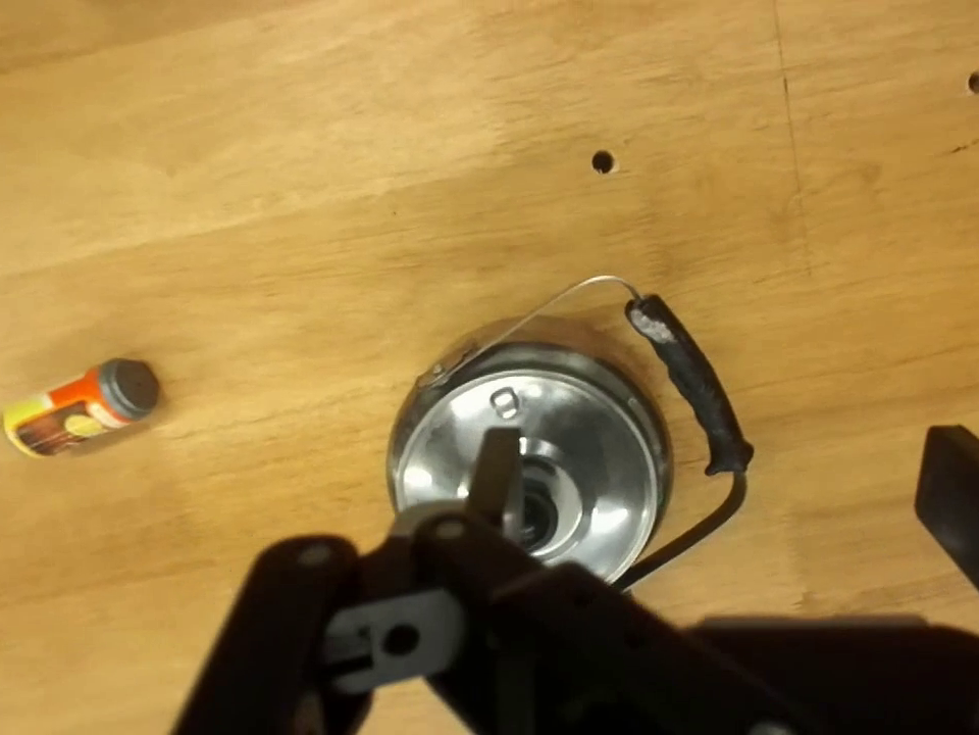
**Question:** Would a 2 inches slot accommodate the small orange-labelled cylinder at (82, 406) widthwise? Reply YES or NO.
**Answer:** YES

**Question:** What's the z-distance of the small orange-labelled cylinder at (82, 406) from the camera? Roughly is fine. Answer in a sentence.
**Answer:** The range from the camera to the small orange-labelled cylinder at (82, 406) is 32 centimetres.

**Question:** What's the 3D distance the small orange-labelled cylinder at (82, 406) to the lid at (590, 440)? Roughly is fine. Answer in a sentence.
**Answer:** The segment joining the small orange-labelled cylinder at (82, 406) and the lid at (590, 440) has a length of 22 centimetres.

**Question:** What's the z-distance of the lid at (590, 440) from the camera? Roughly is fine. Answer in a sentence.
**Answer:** The distance from the camera to the lid at (590, 440) is 27 centimetres.

